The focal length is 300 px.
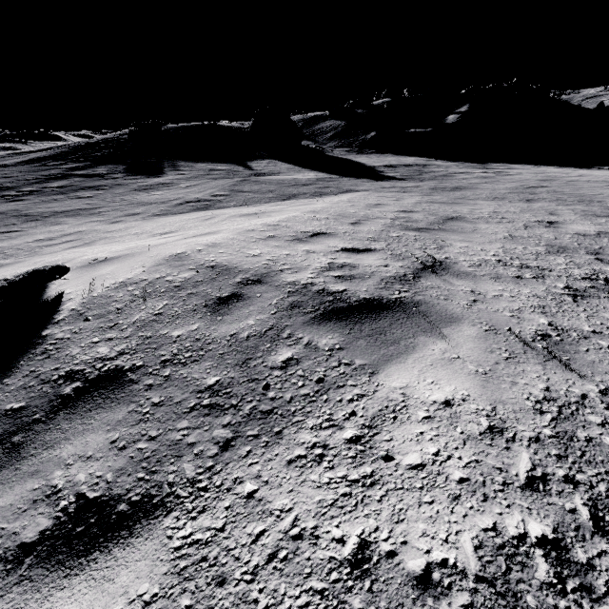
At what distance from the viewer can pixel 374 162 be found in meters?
23.4

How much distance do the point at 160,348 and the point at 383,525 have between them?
2.12 meters

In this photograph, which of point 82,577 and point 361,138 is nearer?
point 82,577

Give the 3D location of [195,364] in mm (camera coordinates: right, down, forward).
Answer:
(-872, 484, 2438)

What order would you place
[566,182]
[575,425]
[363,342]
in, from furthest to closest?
1. [566,182]
2. [363,342]
3. [575,425]

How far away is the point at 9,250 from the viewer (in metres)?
8.20

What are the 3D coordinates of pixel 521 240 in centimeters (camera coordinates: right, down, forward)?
(413, -122, 579)

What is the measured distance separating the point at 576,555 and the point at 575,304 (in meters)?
2.83

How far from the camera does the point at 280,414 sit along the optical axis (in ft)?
6.68

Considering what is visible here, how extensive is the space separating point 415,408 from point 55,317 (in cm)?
343

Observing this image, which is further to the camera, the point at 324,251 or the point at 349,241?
the point at 349,241

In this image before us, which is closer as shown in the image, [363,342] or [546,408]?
[546,408]

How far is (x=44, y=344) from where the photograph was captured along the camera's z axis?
107 inches

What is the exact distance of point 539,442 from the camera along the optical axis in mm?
1642

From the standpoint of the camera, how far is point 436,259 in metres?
4.41

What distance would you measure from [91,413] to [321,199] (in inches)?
376

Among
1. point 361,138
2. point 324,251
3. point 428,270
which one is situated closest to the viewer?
point 428,270

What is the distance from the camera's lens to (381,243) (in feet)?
16.9

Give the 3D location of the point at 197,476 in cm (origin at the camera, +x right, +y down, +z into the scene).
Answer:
(-61, 97, 173)

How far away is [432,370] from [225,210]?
9.11m

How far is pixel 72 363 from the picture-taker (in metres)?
2.52

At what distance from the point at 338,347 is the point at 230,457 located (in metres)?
1.15

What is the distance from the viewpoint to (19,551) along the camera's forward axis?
4.85 feet
